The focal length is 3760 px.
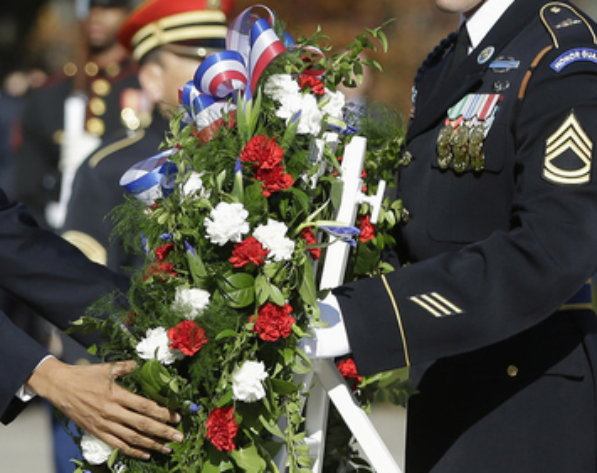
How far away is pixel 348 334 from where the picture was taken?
643 centimetres

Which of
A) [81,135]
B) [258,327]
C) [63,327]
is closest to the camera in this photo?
[258,327]

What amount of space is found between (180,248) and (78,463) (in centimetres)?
46

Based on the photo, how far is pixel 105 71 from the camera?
15.3 m

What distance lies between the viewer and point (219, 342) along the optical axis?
6.32 m

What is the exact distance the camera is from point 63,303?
7693 mm

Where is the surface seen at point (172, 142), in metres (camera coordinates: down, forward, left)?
(-0.17, 6.68, 0.22)

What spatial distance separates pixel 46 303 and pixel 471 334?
1.50 m

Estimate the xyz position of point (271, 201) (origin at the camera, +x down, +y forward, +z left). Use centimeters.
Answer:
(-6, 650, 5)

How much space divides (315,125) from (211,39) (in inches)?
154

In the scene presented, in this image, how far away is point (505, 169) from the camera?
6.78m

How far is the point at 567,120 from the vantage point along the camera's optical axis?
6.59 m

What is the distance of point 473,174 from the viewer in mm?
6868

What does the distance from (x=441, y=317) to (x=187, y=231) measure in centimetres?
46

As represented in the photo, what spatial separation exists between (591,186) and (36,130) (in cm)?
1181

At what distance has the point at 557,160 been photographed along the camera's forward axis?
654 centimetres

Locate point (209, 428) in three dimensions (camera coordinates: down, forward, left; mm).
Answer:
(320, 6278, 149)

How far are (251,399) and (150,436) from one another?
23cm

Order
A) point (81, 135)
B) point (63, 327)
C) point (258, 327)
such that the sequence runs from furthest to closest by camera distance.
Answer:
point (81, 135), point (63, 327), point (258, 327)

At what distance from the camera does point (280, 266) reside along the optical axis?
633 cm

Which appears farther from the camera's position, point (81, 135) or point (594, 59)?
point (81, 135)

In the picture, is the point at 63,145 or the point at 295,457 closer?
the point at 295,457
